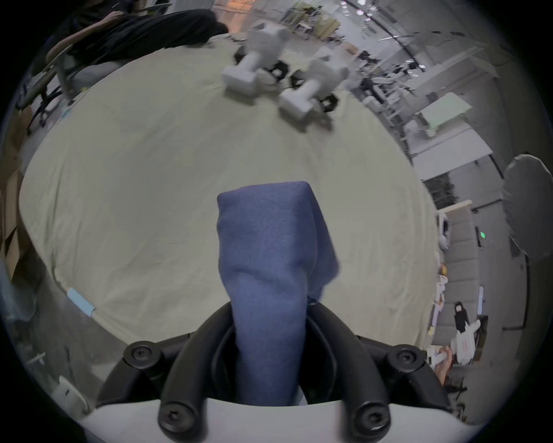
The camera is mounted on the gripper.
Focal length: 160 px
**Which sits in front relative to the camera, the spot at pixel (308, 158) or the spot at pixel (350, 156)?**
the spot at pixel (308, 158)

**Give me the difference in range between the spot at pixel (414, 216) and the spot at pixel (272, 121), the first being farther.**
24.9cm

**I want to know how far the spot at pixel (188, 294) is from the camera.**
15.4cm

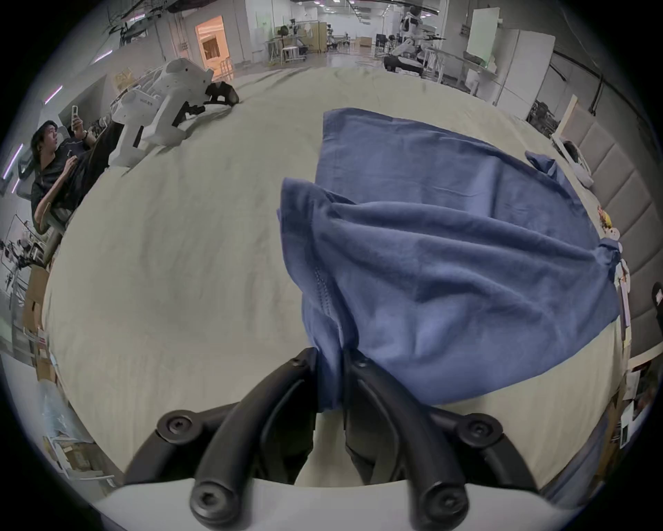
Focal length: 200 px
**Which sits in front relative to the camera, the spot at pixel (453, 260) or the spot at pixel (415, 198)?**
the spot at pixel (453, 260)

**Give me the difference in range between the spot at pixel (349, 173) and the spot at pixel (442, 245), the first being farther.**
4.6cm

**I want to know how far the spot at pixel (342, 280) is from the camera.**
12.9cm

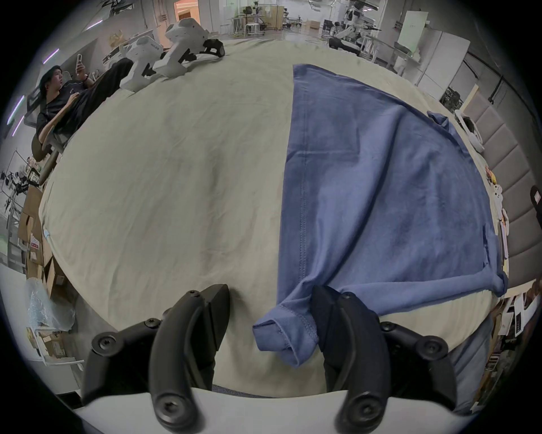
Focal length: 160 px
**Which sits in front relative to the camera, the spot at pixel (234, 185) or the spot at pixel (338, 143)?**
the spot at pixel (234, 185)

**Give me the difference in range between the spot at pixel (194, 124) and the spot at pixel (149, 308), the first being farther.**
7.3cm

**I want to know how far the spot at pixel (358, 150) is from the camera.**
18.9cm

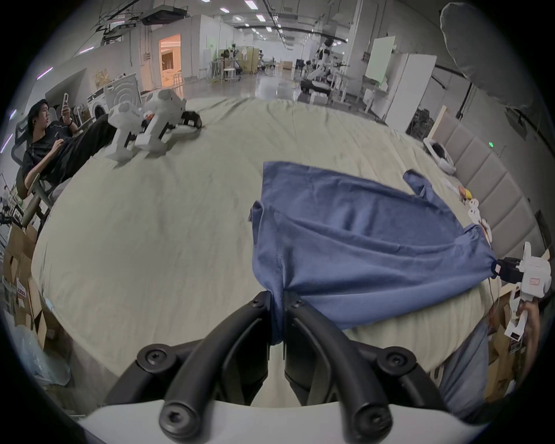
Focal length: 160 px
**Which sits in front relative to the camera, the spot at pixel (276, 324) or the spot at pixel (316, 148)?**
the spot at pixel (276, 324)

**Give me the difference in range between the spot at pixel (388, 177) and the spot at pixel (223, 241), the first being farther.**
16.4cm

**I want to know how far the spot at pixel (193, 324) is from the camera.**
15.9cm

